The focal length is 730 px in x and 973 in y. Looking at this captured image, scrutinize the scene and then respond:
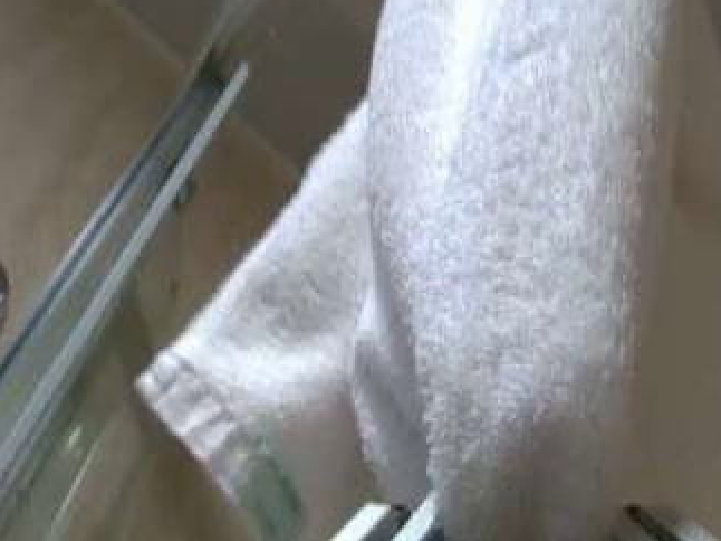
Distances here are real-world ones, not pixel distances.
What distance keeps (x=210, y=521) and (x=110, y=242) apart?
1.624 ft

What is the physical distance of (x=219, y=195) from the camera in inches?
49.00

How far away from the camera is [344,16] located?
3.753 ft

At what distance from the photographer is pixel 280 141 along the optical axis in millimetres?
1312

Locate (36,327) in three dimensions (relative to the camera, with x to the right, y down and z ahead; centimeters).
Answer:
(-23.8, 3.1, 58.6)

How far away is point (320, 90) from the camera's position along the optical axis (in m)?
1.229

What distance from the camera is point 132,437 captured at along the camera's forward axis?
3.332 ft

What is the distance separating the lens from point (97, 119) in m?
1.197

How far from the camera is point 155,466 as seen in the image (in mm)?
1029

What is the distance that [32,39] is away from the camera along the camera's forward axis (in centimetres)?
119.8

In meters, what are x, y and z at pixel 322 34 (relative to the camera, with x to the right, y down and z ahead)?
(-0.056, -0.283, 1.176)

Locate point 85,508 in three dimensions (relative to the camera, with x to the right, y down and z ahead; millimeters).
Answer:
(-330, 218, 953)

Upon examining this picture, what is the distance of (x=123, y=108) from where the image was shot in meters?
1.230
